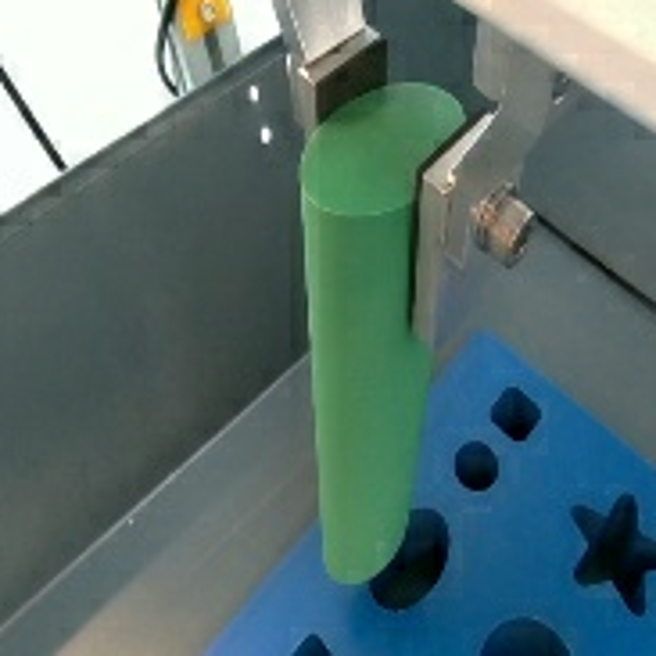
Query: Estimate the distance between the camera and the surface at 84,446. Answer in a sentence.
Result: The surface at 84,446 lies at roughly 33.1 centimetres from the camera.
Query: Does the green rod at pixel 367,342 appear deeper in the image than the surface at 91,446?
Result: No.
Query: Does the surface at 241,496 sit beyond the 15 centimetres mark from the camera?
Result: Yes.
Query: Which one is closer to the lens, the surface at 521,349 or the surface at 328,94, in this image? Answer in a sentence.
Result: Comparing the surface at 521,349 and the surface at 328,94, the smaller distance from the camera belongs to the surface at 328,94.
